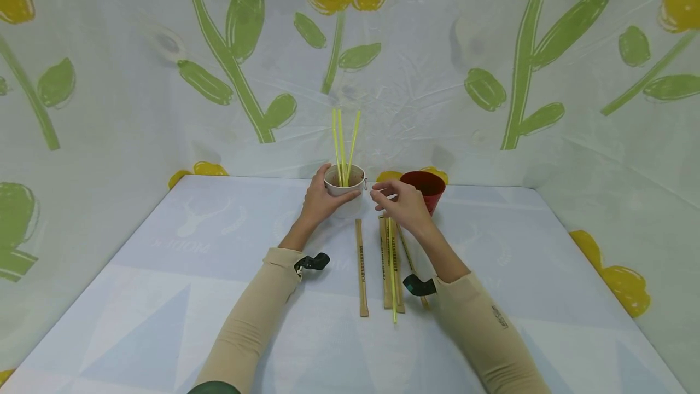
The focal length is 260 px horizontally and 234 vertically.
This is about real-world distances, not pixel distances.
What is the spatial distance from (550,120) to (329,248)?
2.016 feet

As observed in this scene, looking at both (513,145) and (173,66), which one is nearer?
(173,66)

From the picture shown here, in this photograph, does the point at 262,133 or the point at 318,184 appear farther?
the point at 262,133

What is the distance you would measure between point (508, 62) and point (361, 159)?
0.388 metres

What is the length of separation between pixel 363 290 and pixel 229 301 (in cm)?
25.1

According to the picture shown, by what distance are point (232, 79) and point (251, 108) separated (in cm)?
7.3

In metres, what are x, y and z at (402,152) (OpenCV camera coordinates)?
(0.132, -0.126, 0.671)

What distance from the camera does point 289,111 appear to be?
0.600 meters

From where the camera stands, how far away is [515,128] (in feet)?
2.035

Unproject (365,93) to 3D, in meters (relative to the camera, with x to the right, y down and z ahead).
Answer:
(0.031, -0.253, 0.569)

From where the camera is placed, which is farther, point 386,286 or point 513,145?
point 513,145

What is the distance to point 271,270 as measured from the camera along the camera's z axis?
424 mm

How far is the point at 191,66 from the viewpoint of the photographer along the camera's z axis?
0.541 metres

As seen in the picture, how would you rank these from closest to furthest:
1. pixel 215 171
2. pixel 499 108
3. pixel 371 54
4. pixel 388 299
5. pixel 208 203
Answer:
pixel 388 299
pixel 371 54
pixel 499 108
pixel 208 203
pixel 215 171

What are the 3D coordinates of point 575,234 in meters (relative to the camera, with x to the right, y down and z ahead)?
(0.503, 0.095, 0.576)

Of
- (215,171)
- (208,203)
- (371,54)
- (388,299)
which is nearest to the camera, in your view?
(388,299)

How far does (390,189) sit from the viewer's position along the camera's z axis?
501 millimetres

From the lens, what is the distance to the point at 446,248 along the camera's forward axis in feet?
1.321

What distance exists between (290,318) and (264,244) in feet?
0.617

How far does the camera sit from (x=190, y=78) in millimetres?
555

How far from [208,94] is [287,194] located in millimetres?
307

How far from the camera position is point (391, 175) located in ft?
2.333

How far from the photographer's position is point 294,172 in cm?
71.8
